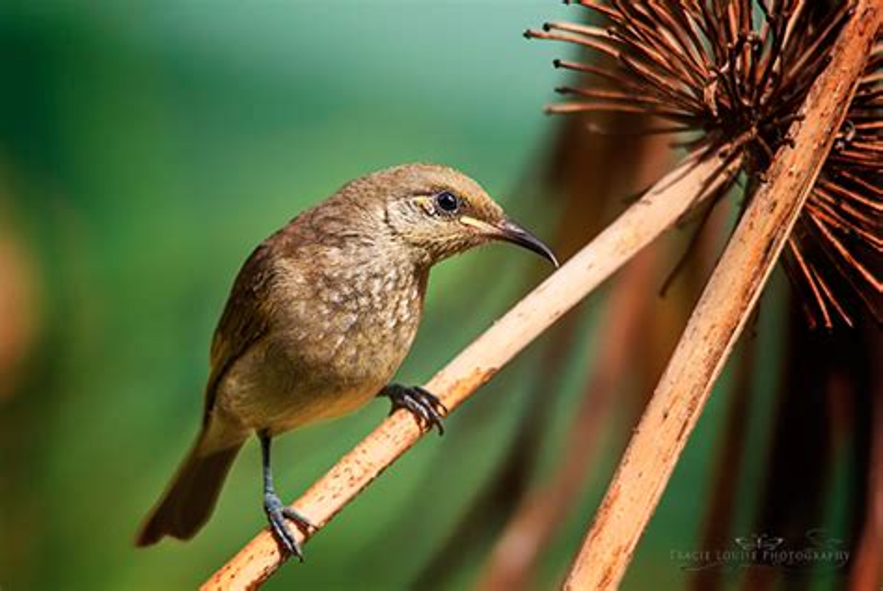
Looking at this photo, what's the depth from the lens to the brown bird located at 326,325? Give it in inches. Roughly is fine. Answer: About 14 inches.
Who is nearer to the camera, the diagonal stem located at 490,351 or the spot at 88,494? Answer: The diagonal stem located at 490,351.
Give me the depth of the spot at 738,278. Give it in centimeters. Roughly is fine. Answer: About 27 centimeters.
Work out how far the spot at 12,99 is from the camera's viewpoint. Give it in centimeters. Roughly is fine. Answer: About 43 centimeters.
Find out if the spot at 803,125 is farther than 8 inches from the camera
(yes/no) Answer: Yes.
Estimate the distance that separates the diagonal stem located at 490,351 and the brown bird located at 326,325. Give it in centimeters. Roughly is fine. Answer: About 6 centimeters.
